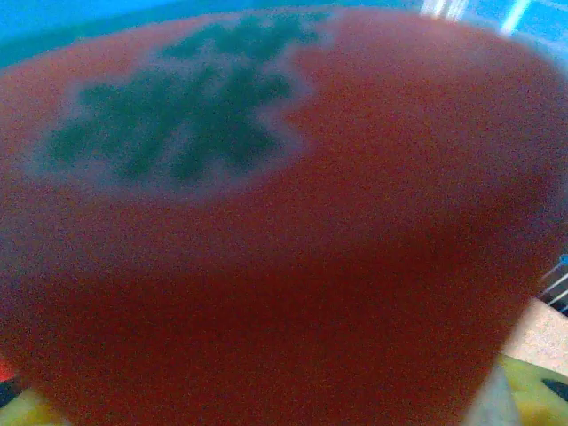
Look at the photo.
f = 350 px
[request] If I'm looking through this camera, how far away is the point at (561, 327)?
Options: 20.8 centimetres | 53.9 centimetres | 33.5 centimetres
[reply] 53.9 centimetres
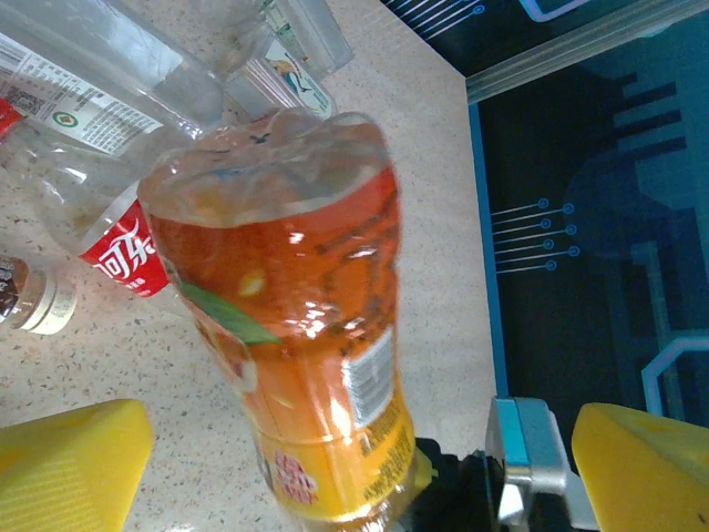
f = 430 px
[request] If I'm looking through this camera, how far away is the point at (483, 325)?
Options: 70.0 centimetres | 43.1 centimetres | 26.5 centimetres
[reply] 70.0 centimetres
